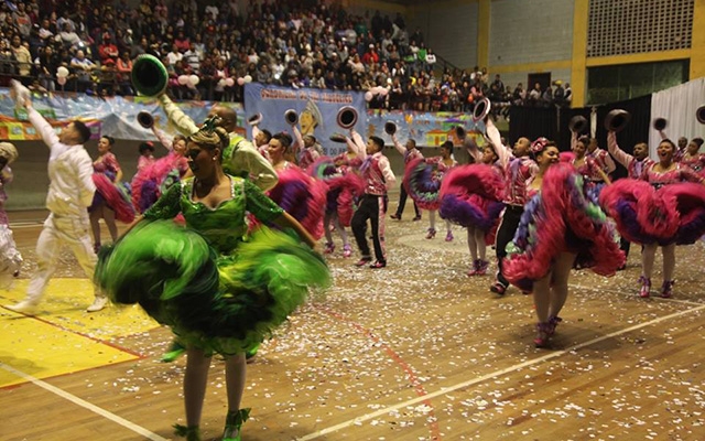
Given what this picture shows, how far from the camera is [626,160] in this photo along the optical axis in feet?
29.6

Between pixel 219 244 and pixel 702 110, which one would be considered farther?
pixel 702 110

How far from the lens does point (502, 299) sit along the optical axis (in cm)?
764

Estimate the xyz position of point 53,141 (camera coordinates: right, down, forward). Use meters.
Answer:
(-2.69, -0.71, 6.22)

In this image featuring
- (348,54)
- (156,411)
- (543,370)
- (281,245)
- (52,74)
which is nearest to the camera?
(281,245)

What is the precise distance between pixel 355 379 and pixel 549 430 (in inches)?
55.0

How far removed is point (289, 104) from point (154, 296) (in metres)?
15.9

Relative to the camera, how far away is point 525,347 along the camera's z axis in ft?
19.0

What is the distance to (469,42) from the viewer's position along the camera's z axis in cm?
2945

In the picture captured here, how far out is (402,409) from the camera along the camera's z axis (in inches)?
170

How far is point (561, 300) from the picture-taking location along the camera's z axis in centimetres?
575

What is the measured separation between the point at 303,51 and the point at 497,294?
1463cm

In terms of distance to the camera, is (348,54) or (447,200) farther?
(348,54)

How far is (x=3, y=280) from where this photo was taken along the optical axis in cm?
533

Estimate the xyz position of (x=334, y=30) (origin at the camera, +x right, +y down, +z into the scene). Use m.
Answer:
(-0.63, -6.55, 23.86)

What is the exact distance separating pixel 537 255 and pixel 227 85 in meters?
13.1

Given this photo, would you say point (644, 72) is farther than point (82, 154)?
Yes

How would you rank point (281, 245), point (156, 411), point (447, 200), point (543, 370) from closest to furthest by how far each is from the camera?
point (281, 245) < point (156, 411) < point (543, 370) < point (447, 200)

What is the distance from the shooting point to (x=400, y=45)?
84.5 feet

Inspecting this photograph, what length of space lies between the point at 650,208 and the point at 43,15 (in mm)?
14386

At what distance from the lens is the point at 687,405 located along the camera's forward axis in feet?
14.7

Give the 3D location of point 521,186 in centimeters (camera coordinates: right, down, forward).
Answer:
(179, -35, 731)

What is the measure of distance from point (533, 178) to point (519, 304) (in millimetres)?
1635
